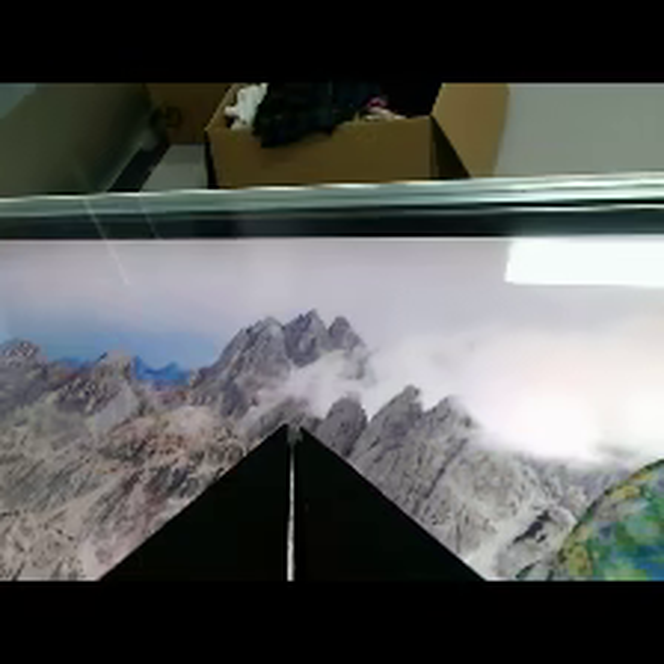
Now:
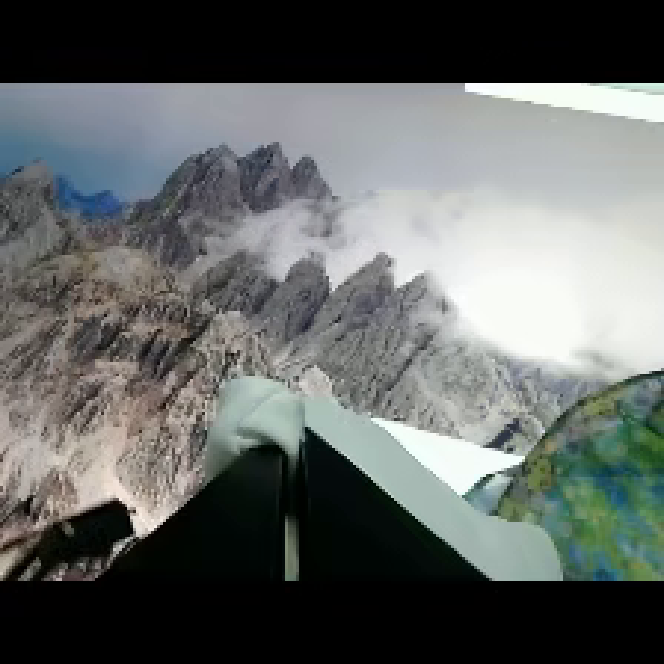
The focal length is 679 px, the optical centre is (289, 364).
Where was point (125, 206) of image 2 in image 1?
[190, 373]
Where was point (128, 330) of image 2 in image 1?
[195, 472]
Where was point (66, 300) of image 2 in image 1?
[143, 453]
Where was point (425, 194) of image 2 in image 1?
[441, 334]
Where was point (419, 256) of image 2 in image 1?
[442, 384]
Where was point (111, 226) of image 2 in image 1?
[178, 391]
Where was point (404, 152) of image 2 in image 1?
[420, 304]
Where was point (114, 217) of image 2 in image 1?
[180, 384]
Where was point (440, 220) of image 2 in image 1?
[457, 353]
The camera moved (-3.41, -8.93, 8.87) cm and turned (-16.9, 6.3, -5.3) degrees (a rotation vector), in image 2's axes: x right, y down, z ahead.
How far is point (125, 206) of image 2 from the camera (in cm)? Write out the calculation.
Same point in image 1: (190, 373)
Lens distortion: small
Corrected for the turn = (190, 373) rotated by (16.9, -6.3, 5.3) degrees = (115, 152)
Parallax in y = 152 - 206 = -54 px
Pixels from centre = 152 - 364 = -212 px
Depth = (focal length * move down - pixels from centre * move ahead) / parallax = (679 * (-8.93) - (-212) * 8.87) / (-54) = (-6063.47 - (-1880.44)) / (-54) = -4183.03 / (-54) = 77.5 cm
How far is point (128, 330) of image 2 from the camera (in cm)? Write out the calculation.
Same point in image 1: (195, 472)
Lens distortion: small
Corrected for the turn = (195, 472) rotated by (16.9, -6.3, 5.3) degrees = (117, 258)
Parallax in y = 258 - 330 = -72 px
Pixels from centre = 258 - 364 = -106 px
Depth = (focal length * move down - pixels from centre * move ahead) / parallax = (679 * (-8.93) - (-106) * 8.87) / (-72) = (-6063.47 - (-940.22)) / (-72) = -5123.25 / (-72) = 71.2 cm
